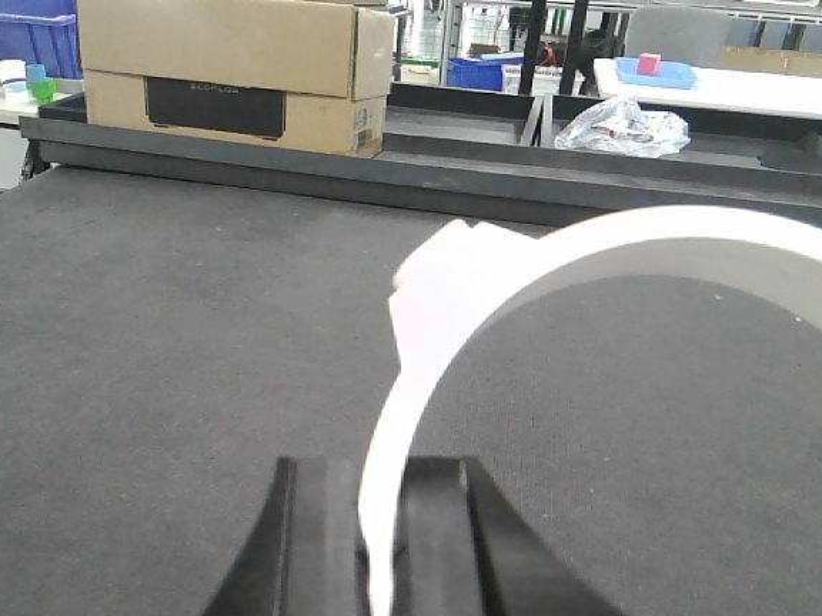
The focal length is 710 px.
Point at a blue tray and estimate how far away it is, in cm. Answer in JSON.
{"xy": [657, 70], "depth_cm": 229.1}
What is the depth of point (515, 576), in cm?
8.5
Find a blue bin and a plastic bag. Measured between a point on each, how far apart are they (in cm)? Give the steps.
Blue bin: pixel (14, 27), depth ~ 179.4 cm
Plastic bag: pixel (621, 126), depth ~ 170.9 cm
Offset across the image ~ 151.6 cm
Depth offset = 179.4 - 170.9 = 8.5 cm
Straight-line distance = sqrt(offset across the image**2 + depth offset**2) = sqrt(151.6**2 + 8.5**2) = 151.8 cm
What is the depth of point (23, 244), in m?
0.978
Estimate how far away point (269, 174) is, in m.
1.164
